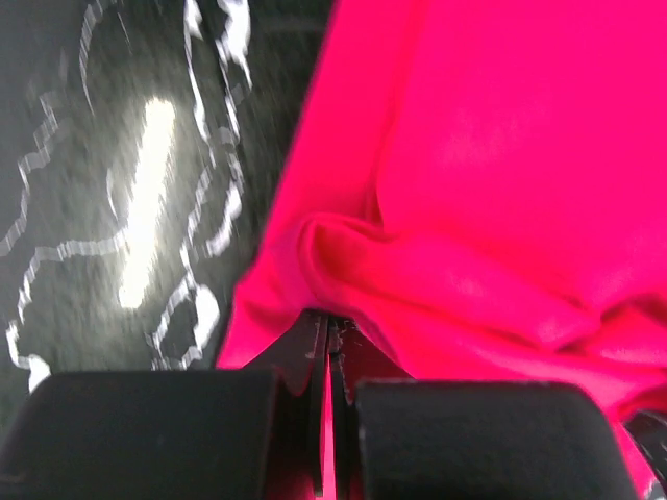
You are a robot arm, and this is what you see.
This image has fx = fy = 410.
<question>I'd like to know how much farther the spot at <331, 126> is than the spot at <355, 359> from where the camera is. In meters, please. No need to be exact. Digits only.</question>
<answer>0.04</answer>
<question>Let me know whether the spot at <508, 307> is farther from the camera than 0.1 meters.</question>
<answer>yes</answer>
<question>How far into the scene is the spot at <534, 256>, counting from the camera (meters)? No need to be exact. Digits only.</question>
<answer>0.16</answer>
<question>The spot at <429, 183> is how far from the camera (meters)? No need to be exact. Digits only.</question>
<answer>0.14</answer>
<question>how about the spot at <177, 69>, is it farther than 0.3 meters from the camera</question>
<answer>no</answer>
